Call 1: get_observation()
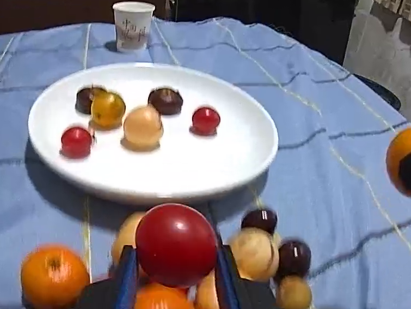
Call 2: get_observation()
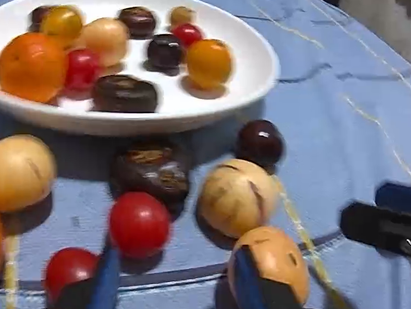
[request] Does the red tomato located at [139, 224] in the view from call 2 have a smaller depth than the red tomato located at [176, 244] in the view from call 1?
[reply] no
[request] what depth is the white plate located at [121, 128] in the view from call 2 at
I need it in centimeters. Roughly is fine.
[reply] 17 cm
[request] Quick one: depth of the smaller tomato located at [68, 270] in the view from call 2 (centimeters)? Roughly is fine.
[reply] 12 cm
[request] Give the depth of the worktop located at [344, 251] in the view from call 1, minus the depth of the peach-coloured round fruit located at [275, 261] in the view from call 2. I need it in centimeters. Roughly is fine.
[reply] 14 cm
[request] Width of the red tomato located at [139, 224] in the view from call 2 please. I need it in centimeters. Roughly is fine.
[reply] 3 cm
